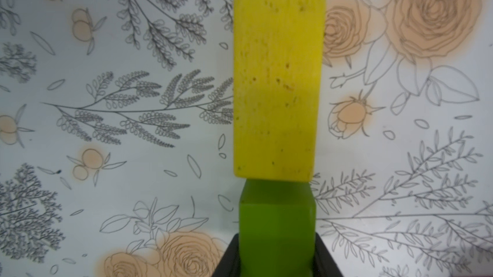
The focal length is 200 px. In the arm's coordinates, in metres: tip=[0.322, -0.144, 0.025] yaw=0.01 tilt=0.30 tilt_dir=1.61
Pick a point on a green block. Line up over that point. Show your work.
Green block: pixel (276, 205)
Going straight down, the gripper lands at: (273, 241)
Error right in the image: about 0.001 m
Error up in the image: about 0.027 m
Image right, in the arm's axes = (cos(yaw), sin(yaw)) = (cos(0.01), sin(0.01)) = (1.000, 0.010)
Image up, in the arm's axes = (-sin(yaw), cos(yaw)) = (-0.010, 1.000)
Move = error right * image right + error up * image up = 0.001 * (1.000, 0.010) + 0.027 * (-0.010, 1.000) = (0.001, 0.027) m
New position = tip + move = (0.322, -0.144) + (0.001, 0.027) = (0.323, -0.117) m
Length of the move = sqrt(0.001^2 + 0.027^2) = 0.027 m
Lined up before moving (within 0.02 m)? 0.027 >= 0.02, so no
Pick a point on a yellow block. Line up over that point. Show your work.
Yellow block: pixel (279, 29)
Going straight down, the gripper lands at: (273, 241)
Error right in the image: about 0.002 m
Error up in the image: about 0.085 m
Image right, in the arm's axes = (cos(yaw), sin(yaw)) = (cos(0.01), sin(0.01)) = (1.000, 0.010)
Image up, in the arm's axes = (-sin(yaw), cos(yaw)) = (-0.010, 1.000)
Move = error right * image right + error up * image up = 0.002 * (1.000, 0.010) + 0.085 * (-0.010, 1.000) = (0.001, 0.085) m
New position = tip + move = (0.322, -0.144) + (0.001, 0.085) = (0.323, -0.059) m
Length of the move = sqrt(0.001^2 + 0.085^2) = 0.085 m
Lined up before moving (within 0.02 m)? 0.085 >= 0.02, so no
